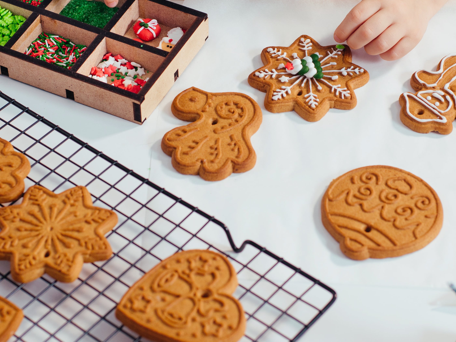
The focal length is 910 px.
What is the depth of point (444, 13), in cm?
72.0
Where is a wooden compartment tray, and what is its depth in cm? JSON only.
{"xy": [79, 35], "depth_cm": 67.5}
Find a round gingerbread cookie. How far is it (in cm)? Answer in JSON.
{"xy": [381, 212], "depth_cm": 58.5}
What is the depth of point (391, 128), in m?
0.64
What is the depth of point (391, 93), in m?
0.67
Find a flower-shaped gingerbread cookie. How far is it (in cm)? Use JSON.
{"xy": [52, 234], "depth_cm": 55.5}
